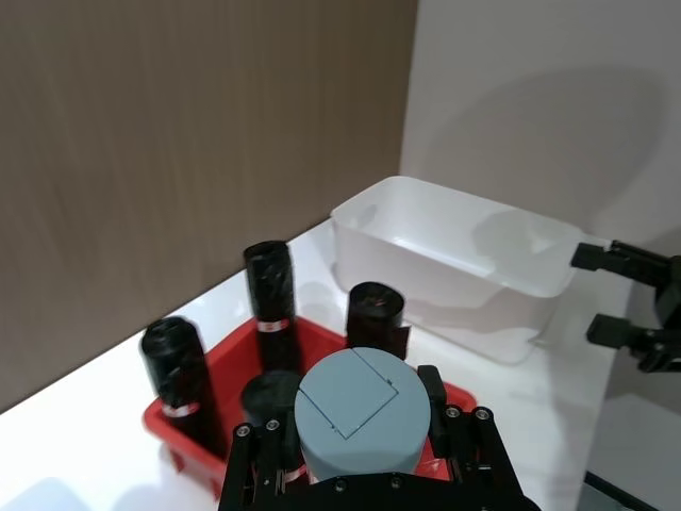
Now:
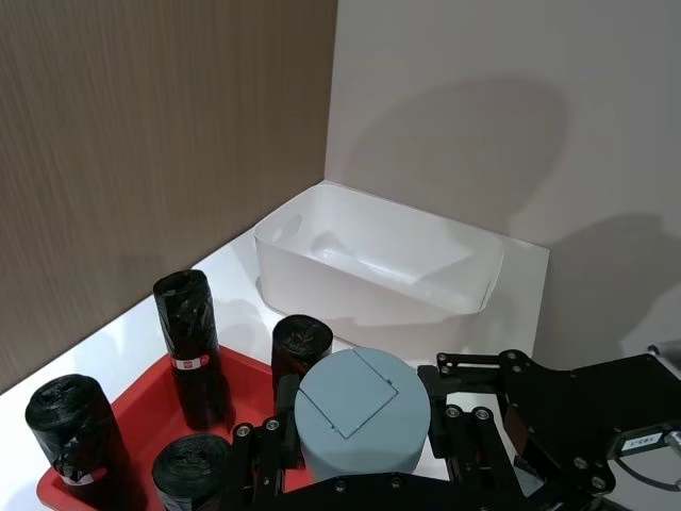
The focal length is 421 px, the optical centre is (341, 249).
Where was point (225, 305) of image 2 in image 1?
[305, 285]
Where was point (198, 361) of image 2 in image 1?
[278, 324]
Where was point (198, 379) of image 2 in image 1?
[277, 343]
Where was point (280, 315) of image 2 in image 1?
hidden
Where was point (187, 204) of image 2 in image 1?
[272, 192]
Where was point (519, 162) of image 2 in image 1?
[606, 155]
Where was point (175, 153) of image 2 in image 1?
[263, 143]
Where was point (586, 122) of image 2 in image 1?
out of view
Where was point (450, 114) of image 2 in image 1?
[531, 107]
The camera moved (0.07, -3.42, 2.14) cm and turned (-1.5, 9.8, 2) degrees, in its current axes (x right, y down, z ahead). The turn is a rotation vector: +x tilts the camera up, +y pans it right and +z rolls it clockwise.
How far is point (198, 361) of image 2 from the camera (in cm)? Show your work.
Match in image 1: (278, 324)
Lens distortion: small
Corrected for the turn = (278, 324) rotated by (1.5, -9.8, -2) degrees = (205, 319)
Disparity in y = 319 − 361 = -42 px
Pixels from centre = 319 − 249 = 70 px
Depth = (focal length × move down − pixels from centre × move ahead) / disparity = (421 × (-3.42) − 70 × 2.14) / (-42) = (-1439.82 − 149.8) / (-42) = -1589.62 / (-42) = 37.8 cm
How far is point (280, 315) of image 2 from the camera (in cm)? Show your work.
Match in image 1: hidden, so can't triangulate
Estimated depth ≈ 57.1 cm
